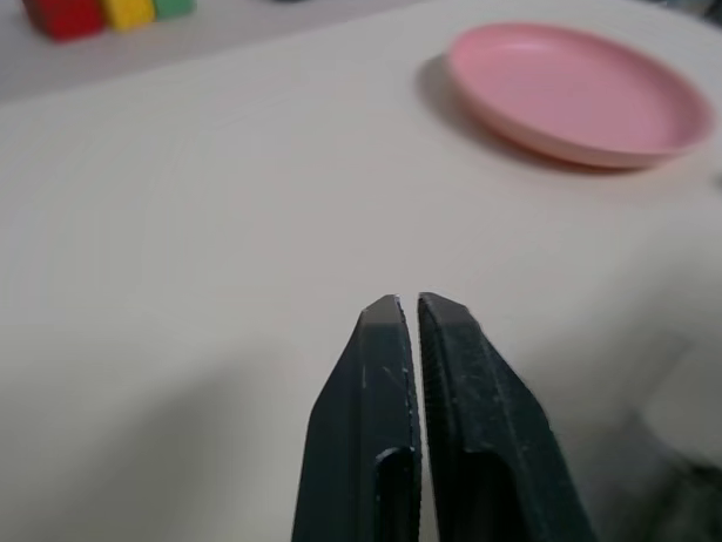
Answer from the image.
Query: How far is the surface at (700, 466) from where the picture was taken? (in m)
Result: 0.162m
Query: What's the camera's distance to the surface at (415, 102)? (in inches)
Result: 12.7in
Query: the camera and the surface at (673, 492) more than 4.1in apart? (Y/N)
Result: Y
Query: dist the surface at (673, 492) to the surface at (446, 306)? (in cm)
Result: 13.3cm
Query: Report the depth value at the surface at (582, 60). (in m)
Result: 0.380m
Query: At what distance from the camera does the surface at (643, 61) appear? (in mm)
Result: 365mm
